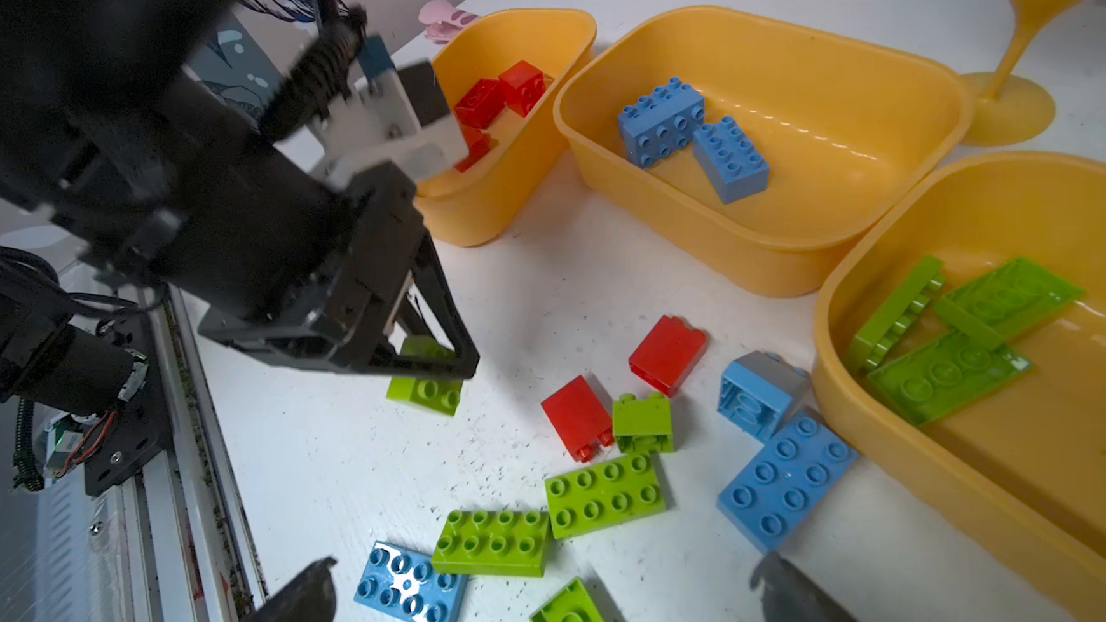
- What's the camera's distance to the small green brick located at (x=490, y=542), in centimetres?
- In this image, the depth of the small green brick located at (x=490, y=542) is roughly 23.2 centimetres.
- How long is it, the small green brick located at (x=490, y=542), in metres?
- A ruler laid along the small green brick located at (x=490, y=542) would read about 0.063 metres.
